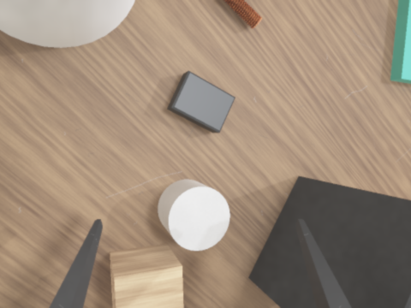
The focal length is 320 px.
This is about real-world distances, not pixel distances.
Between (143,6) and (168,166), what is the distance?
3.26 inches

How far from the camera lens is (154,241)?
6.72 inches

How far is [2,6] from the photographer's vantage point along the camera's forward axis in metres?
0.101

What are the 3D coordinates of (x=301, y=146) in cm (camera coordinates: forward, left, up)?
(19.9, -5.9, 0.4)

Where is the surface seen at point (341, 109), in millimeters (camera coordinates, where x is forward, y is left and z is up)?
(208, -87, 29)

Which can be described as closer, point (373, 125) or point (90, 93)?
point (90, 93)

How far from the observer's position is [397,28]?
21.7 cm

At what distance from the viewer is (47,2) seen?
3.75 inches

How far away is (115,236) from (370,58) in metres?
0.193

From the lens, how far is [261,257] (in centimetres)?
19.1

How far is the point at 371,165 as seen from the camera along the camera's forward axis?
21.9 centimetres

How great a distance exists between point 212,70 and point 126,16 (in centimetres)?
5.2

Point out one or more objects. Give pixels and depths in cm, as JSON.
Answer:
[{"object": "box", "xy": [366, 249], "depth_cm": 13.7}, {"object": "cap", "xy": [193, 214], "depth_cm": 15.1}, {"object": "block", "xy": [201, 102], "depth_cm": 16.2}]

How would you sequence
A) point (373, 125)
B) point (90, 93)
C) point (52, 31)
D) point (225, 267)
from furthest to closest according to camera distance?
point (373, 125), point (225, 267), point (90, 93), point (52, 31)

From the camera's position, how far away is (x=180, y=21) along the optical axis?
0.167 m

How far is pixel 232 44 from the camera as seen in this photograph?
0.178 m

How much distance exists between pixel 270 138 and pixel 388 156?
0.305 feet

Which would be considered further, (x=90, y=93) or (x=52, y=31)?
(x=90, y=93)
